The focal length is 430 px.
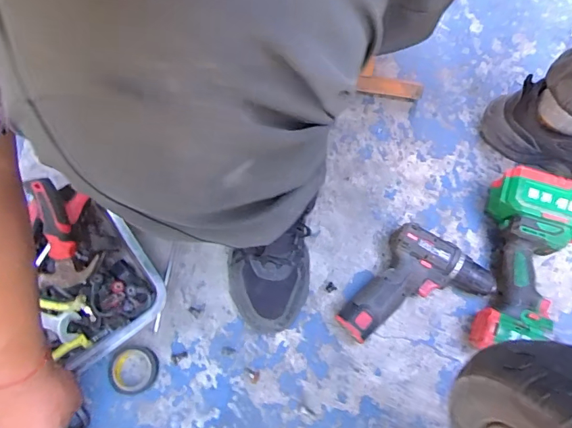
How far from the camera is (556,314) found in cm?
61.9

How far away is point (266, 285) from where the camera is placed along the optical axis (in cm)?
58.5

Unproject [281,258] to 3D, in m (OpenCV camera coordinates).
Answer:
(-0.006, 0.060, 0.573)

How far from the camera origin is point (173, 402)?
583mm

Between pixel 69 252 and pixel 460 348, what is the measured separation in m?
0.558

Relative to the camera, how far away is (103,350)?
0.569m

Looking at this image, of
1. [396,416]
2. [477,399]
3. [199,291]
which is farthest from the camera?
[199,291]

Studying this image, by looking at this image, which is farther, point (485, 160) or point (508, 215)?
point (485, 160)

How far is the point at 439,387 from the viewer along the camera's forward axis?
0.585 metres

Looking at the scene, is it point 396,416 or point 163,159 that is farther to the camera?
point 396,416

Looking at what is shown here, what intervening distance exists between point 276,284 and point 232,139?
340 mm

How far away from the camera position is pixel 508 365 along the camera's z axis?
284 millimetres

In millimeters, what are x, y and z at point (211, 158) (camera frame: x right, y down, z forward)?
(-48, -37, 282)

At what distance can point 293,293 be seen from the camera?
587 mm

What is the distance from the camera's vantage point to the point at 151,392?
1.934 ft

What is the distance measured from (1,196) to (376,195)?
1.670 feet

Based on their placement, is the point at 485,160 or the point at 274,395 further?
the point at 485,160

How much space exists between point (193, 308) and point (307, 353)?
176mm

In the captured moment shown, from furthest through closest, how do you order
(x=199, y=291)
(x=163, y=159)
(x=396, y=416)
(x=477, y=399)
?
(x=199, y=291)
(x=396, y=416)
(x=477, y=399)
(x=163, y=159)

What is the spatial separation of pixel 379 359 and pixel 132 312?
35.6cm

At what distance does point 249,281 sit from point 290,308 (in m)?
0.067

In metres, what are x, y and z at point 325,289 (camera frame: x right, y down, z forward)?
(0.058, 0.111, 0.635)

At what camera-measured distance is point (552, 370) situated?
0.256 m
